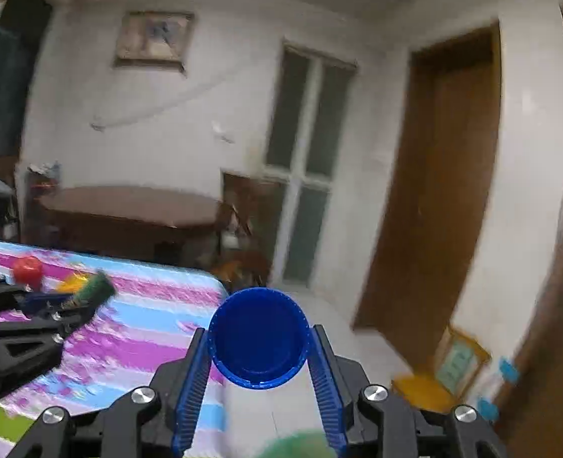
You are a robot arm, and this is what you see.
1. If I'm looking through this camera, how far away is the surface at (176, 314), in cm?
53.8cm
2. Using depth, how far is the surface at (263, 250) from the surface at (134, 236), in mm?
1450mm
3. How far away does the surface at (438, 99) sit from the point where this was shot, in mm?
1794mm
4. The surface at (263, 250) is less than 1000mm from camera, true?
No
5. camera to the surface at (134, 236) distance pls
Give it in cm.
116.1cm
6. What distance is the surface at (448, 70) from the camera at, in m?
1.685m
